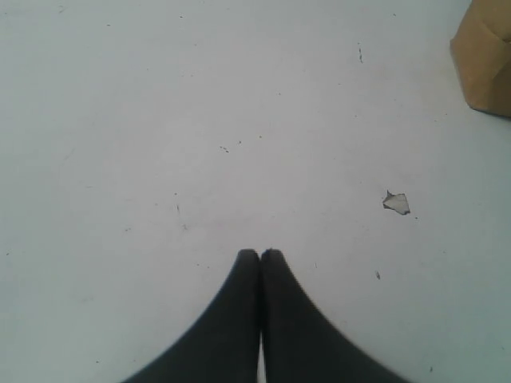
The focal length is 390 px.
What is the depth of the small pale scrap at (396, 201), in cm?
27.6
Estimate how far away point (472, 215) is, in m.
0.302
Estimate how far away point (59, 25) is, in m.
0.389
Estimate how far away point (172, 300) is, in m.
0.221
